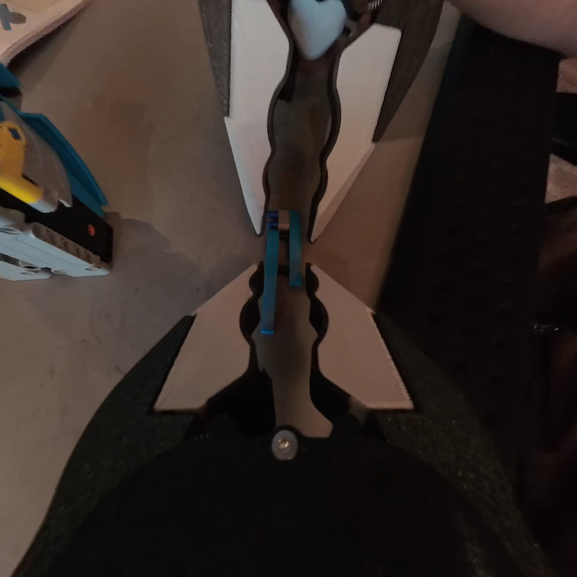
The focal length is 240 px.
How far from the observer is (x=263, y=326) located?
150 mm

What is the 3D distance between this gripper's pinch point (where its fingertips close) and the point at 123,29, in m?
0.242

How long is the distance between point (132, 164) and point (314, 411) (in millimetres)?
209

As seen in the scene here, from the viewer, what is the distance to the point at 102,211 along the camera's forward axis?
5.90 inches

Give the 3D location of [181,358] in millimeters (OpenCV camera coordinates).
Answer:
(-34, 22, 76)

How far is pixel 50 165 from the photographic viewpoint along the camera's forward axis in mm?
104

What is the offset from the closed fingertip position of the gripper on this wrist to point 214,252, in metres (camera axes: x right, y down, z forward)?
(-0.051, -0.010, 0.012)

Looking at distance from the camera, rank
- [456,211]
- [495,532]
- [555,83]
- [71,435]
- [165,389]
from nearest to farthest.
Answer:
1. [495,532]
2. [165,389]
3. [71,435]
4. [456,211]
5. [555,83]

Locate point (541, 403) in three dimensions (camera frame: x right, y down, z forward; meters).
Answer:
(0.202, 0.092, 0.193)

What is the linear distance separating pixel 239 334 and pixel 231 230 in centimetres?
10.5

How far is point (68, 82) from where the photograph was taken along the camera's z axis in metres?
0.180

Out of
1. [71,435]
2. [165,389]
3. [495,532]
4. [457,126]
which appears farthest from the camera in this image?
[457,126]

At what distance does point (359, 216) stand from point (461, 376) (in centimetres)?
12.5

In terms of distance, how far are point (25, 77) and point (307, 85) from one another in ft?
0.695

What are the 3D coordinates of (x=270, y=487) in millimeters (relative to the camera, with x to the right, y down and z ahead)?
(-3, 37, 45)

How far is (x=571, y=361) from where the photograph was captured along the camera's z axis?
186 millimetres

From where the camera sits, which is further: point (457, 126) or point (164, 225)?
point (457, 126)

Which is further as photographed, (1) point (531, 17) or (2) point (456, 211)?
(1) point (531, 17)

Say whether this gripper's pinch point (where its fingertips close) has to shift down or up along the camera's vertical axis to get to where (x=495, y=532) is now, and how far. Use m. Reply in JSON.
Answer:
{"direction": "down", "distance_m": 0.058}

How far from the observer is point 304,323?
0.529 ft

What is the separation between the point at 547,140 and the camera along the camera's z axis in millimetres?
199

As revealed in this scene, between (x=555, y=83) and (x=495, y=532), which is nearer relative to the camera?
(x=495, y=532)

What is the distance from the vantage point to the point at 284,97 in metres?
0.186

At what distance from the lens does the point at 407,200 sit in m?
0.195

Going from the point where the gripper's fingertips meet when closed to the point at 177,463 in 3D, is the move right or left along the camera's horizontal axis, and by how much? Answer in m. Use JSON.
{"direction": "left", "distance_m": 0.022}

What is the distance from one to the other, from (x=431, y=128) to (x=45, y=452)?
1.133 ft

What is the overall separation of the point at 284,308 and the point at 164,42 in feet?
0.791
